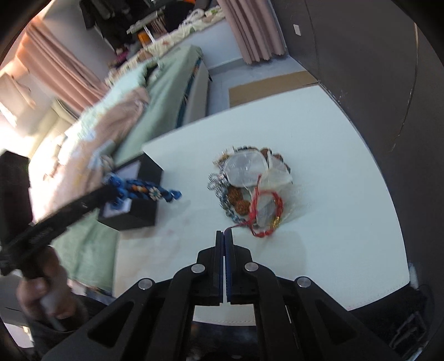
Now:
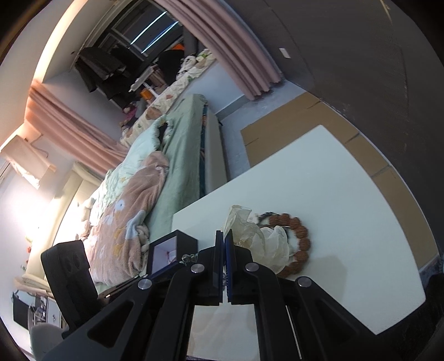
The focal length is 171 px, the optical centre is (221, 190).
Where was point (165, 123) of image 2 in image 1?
[155, 65]
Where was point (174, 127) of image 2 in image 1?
[163, 70]
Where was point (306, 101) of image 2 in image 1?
[303, 79]
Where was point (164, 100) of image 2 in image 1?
[159, 45]
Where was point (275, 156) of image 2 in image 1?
[263, 100]
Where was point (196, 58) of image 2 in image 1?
[204, 12]
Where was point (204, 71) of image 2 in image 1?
[208, 26]
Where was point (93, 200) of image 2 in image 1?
[66, 137]
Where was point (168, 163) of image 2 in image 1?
[149, 100]
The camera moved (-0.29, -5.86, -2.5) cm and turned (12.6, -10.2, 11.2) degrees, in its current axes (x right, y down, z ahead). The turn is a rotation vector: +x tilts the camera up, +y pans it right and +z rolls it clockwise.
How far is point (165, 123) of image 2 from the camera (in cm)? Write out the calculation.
In image 1: (155, 65)
Lens distortion: too large to triangulate
Depth by eye ≈ 101.0 cm
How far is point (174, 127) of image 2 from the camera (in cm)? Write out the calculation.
In image 1: (163, 70)
Lens distortion: too large to triangulate
Depth by eye ≈ 104.0 cm
